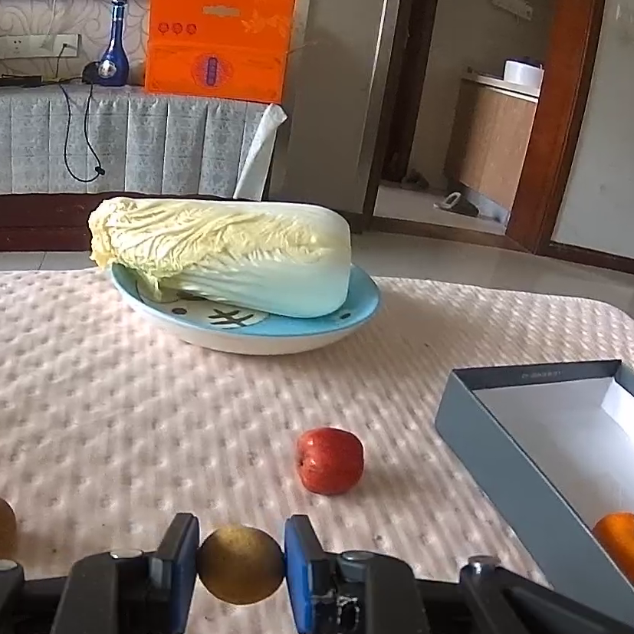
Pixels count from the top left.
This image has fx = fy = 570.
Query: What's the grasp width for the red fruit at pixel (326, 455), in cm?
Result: about 3.4 cm
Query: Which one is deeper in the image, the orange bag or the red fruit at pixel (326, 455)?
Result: the orange bag
